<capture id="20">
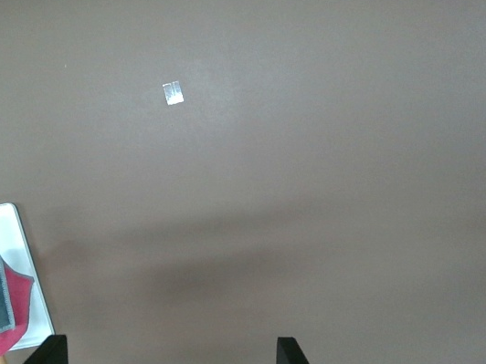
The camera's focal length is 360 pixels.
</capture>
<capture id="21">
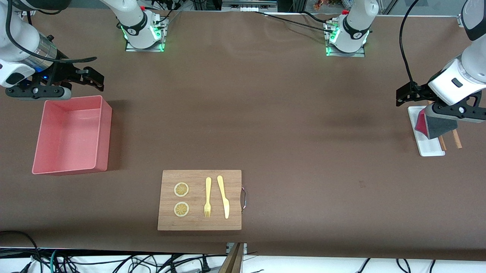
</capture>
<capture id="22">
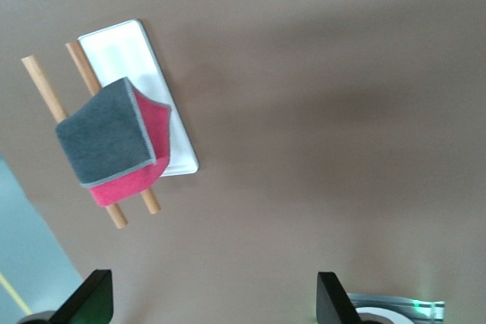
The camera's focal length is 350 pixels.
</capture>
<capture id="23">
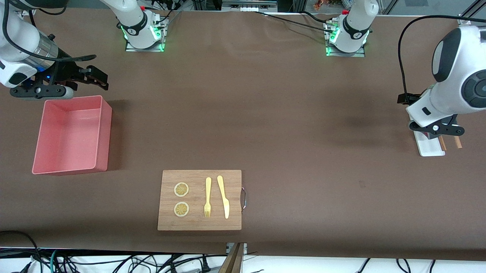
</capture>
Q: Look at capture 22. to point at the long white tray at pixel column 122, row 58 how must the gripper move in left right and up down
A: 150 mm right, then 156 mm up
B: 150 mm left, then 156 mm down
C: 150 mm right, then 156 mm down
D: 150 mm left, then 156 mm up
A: D: 150 mm left, then 156 mm up
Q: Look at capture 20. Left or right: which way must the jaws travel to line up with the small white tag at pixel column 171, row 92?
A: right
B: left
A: B: left
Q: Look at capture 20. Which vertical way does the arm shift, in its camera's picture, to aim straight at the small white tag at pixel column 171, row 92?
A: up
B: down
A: A: up
